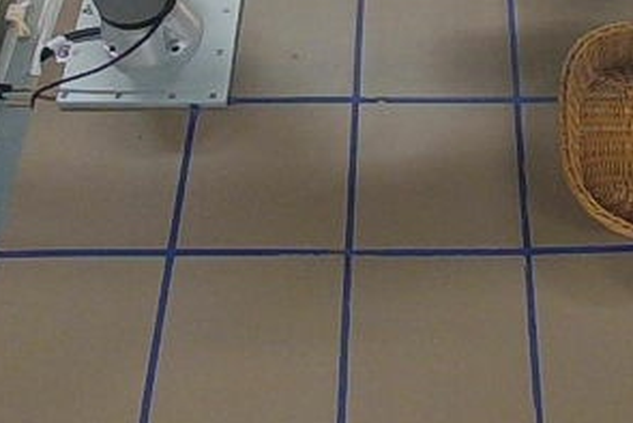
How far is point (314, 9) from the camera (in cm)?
126.4
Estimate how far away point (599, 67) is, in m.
1.182
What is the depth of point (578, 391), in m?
0.970
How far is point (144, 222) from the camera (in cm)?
108.4
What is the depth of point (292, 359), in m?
0.993
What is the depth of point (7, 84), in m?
2.149
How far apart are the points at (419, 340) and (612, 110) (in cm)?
43.0
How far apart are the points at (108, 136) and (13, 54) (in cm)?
128.9
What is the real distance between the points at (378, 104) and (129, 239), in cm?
39.4
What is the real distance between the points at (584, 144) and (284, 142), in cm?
43.1
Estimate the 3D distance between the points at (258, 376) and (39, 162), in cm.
45.5
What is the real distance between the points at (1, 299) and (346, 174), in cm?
47.5
